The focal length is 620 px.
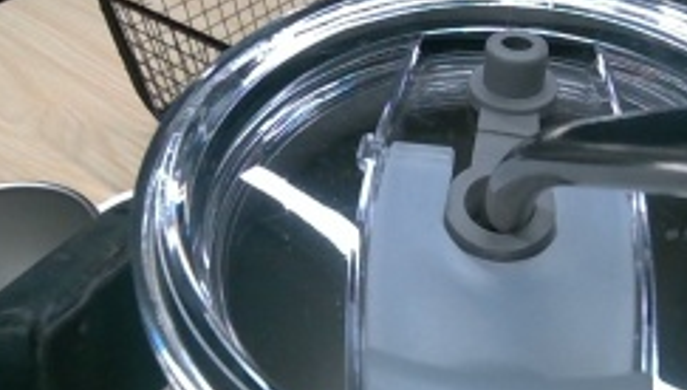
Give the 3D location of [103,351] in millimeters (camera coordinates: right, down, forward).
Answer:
(-25, 17, 70)

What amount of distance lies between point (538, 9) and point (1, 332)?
0.320 feet

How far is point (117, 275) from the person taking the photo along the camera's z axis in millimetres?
71

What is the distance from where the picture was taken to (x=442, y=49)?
4.45 inches

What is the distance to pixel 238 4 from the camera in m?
0.536

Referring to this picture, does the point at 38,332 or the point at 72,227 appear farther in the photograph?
the point at 72,227

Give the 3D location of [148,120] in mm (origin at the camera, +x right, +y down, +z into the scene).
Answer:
(-129, -51, 433)

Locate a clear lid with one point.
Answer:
[289, 241]

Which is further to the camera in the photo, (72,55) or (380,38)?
(72,55)

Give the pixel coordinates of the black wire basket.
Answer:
(173, 15)

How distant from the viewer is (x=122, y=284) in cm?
7.3

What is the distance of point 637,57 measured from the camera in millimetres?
107

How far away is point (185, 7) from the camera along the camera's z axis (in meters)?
0.538

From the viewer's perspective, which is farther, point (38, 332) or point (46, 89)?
point (46, 89)

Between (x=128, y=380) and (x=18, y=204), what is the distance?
0.648ft

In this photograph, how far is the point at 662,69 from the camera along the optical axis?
105 millimetres

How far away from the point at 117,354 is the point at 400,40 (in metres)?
0.070

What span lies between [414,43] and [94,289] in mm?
70

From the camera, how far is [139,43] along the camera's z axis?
0.362m
